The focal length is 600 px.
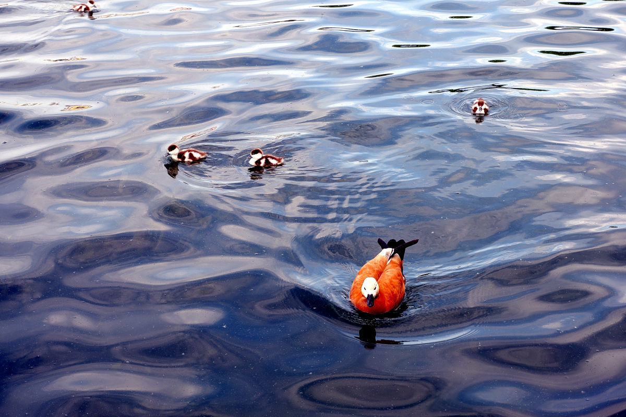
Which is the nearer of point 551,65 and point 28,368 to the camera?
point 28,368

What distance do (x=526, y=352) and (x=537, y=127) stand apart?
20.8 feet

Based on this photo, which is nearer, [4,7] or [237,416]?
[237,416]

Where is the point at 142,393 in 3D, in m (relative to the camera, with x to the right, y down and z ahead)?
(-1.80, 1.94, 6.30)

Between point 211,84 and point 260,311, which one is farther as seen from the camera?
point 211,84

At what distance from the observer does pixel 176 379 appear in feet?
21.2

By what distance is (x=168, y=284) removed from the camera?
7898mm

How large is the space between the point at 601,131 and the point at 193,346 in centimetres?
898

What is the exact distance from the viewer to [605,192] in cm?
962

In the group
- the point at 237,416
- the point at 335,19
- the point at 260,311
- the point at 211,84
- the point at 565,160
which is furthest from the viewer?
the point at 335,19

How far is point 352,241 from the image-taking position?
8781 millimetres

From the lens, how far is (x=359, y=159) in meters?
10.9

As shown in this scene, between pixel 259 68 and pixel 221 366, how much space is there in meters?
10.5

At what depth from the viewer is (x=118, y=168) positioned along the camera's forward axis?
35.4 feet

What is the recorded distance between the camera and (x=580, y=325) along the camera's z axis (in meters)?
7.04

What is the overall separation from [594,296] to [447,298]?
1830mm

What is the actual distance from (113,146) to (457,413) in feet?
27.6

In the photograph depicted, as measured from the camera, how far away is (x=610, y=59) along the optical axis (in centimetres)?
1532

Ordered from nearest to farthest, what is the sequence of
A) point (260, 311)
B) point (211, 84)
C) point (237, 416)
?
point (237, 416) < point (260, 311) < point (211, 84)

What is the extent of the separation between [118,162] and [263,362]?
19.3ft

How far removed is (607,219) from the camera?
889 cm

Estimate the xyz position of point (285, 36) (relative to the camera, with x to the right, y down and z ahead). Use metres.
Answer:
(-0.83, -5.11, 17.83)

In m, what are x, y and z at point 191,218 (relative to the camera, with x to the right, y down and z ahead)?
(-1.88, 0.15, 9.28)
